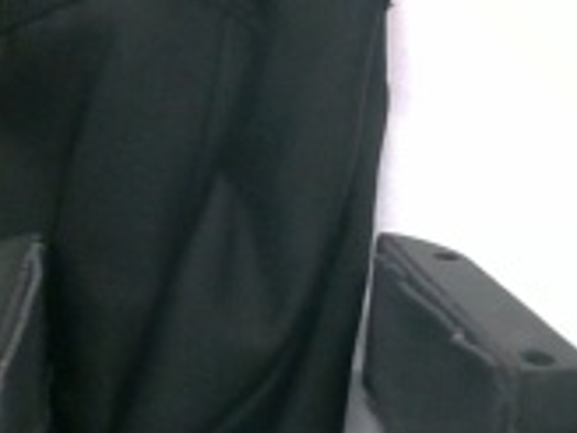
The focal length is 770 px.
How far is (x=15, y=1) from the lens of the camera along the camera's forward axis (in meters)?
0.16

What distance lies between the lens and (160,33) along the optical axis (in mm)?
138

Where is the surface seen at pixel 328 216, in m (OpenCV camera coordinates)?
(0.005, 0.000, 0.115)

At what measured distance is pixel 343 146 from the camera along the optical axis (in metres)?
0.12

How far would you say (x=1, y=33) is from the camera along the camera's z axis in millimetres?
156

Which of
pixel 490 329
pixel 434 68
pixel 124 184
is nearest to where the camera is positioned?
pixel 490 329

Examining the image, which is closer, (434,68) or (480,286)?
(480,286)

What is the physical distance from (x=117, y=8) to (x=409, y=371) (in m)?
0.09

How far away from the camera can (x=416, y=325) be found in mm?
95

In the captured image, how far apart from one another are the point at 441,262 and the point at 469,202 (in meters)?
0.05

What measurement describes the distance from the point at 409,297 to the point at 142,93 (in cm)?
6.2

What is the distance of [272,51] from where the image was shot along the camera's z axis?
0.14 m

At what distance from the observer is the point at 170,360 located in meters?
0.10

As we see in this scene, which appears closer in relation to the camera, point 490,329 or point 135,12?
point 490,329

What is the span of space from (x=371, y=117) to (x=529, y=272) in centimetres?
4.2

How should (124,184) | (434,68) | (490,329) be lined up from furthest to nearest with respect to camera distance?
(434,68), (124,184), (490,329)

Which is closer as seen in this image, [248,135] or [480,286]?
[480,286]

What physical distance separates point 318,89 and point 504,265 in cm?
4.7

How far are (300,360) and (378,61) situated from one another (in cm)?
5.9

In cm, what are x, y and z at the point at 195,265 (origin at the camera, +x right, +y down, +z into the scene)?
(-1.5, 0.8, 11.7)

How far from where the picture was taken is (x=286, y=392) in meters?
0.11

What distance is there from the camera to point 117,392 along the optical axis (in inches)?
4.18

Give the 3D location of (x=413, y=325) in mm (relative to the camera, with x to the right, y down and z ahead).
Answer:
(14, 13, 95)
